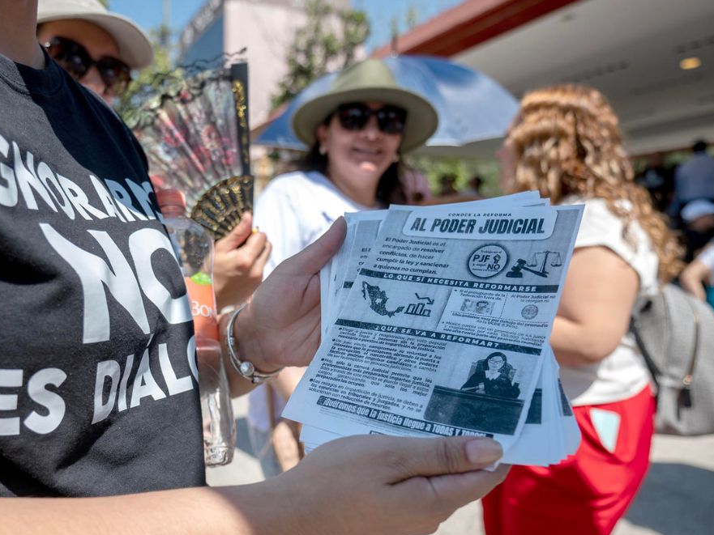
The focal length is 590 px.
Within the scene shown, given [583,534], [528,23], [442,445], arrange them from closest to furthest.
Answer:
[442,445], [583,534], [528,23]

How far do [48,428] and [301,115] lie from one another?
2.24 meters

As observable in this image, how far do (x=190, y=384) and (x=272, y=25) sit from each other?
56.3 ft

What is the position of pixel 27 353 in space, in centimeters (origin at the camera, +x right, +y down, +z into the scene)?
(-38, 10, 65)

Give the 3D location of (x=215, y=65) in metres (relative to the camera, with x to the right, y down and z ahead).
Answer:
(-0.37, -0.53, 1.56)

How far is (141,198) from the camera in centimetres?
102

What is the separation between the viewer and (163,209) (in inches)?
50.5

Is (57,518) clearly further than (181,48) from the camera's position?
No

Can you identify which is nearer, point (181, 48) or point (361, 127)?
point (361, 127)

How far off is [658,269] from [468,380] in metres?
1.87

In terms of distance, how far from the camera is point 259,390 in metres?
2.29

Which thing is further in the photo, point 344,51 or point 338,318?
point 344,51

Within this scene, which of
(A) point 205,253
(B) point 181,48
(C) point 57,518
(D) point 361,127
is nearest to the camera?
(C) point 57,518

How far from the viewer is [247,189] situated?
156 centimetres

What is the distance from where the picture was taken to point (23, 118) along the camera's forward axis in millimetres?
789

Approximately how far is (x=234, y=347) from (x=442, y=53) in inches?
283

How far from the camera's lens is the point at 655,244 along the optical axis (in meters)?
2.21

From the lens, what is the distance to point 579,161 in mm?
2265

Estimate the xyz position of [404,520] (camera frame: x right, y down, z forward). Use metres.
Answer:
(0.06, 0.31, 0.72)

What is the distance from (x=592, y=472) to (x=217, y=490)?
1.60 metres

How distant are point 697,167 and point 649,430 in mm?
6479

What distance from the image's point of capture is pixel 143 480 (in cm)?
80

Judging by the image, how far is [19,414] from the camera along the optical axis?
0.66m
